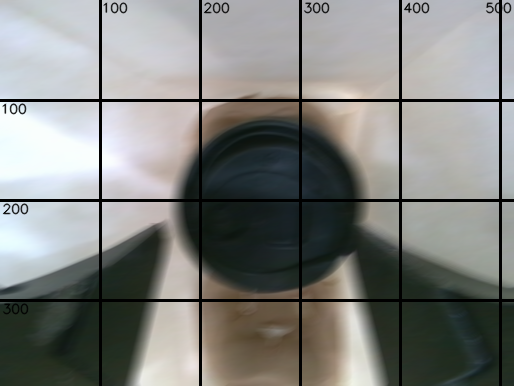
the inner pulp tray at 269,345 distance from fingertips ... 16.8 cm
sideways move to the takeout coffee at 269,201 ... 0.6 cm to the right
